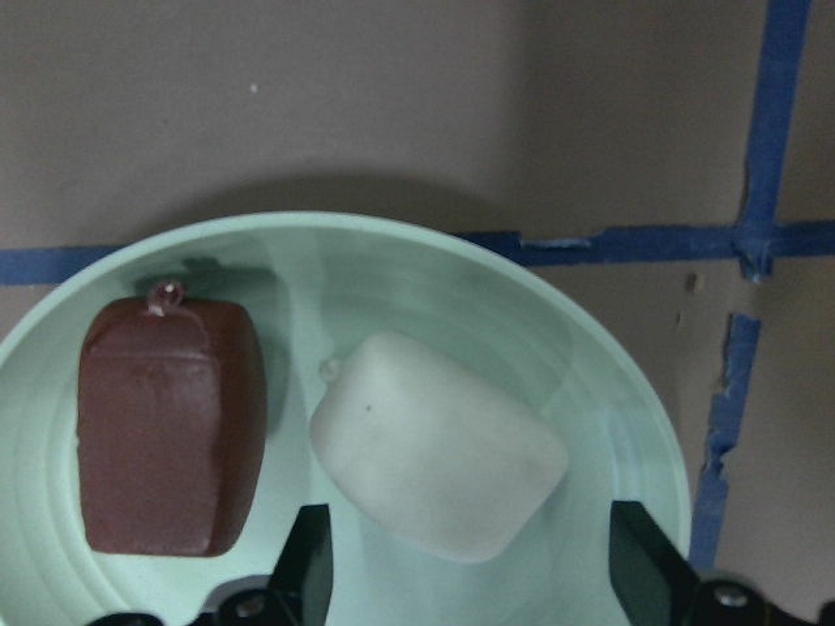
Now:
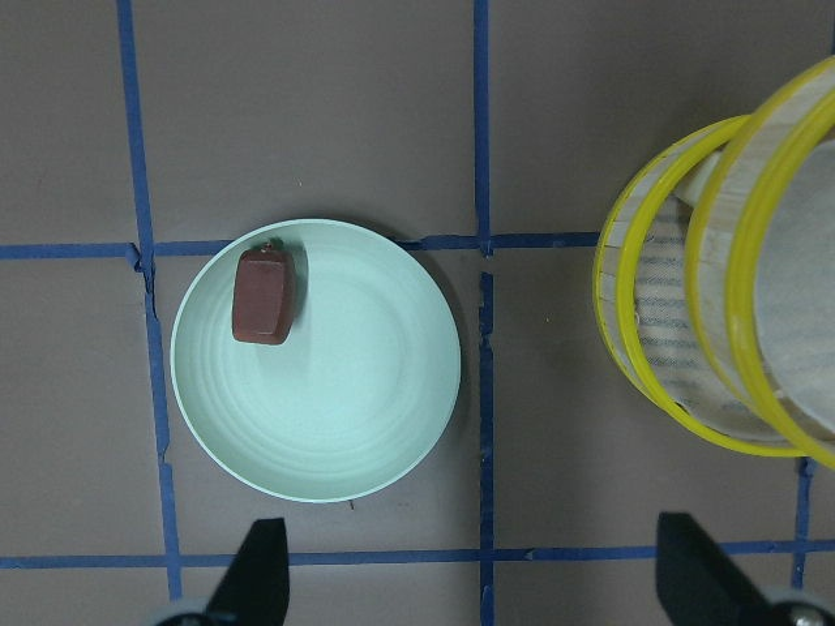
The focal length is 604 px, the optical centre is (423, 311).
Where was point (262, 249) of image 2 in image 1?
[155, 304]
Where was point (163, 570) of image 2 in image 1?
out of view
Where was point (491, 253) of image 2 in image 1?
[767, 269]
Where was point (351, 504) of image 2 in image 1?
out of view
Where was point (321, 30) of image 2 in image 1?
out of view
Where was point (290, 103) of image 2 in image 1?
out of view
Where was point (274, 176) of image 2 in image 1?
[180, 68]
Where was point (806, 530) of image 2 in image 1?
out of view
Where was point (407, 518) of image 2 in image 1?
out of view
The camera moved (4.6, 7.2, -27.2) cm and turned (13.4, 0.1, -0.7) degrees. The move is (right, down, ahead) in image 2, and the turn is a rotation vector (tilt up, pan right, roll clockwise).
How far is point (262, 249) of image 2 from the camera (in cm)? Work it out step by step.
In image 1: (155, 304)
Lens distortion: small
With the camera's turn undone = (155, 304) rotated by (-13.4, -0.1, 0.7) degrees = (146, 444)
Disparity in y = 444 - 249 = 195 px
Pixels from centre = 444 - 311 = 133 px
Depth = (focal length × move down - pixels from centre × move ahead) / disparity = (604 × 7.2 - 133 × (-27.2)) / 195 = (4348.8 - (-3617.6)) / 195 = 7966.4 / 195 = 40.9 cm
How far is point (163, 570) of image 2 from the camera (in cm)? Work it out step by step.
In image 1: out of view, so can't triangulate
Depth ≈ 47.5 cm
